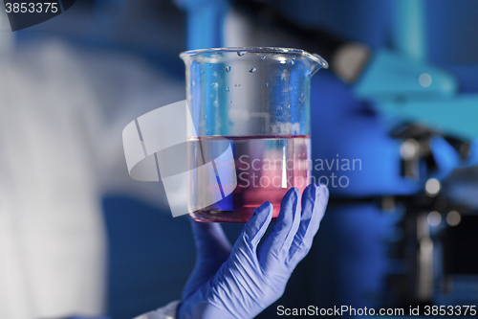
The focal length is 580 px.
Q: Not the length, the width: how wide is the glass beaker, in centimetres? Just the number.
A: 8.1
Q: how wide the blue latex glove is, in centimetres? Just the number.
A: 8.8
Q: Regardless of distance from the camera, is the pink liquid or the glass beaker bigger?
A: glass beaker
